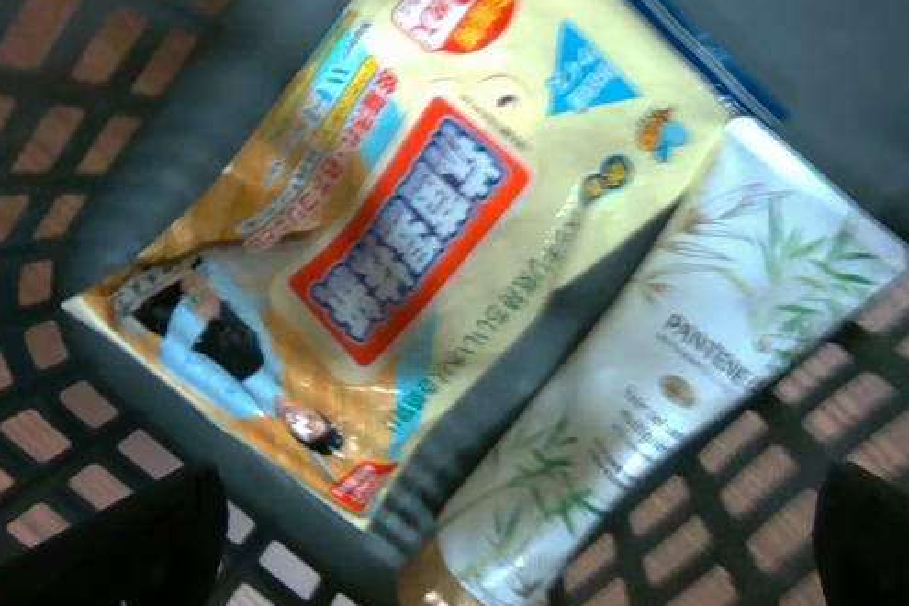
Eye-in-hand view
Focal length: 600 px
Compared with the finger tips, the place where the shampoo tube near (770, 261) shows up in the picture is higher.
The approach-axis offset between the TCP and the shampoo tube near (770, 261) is 0.105 meters.
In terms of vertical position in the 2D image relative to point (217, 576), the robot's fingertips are further up.
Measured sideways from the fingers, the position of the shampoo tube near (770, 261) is 0.084 meters right.
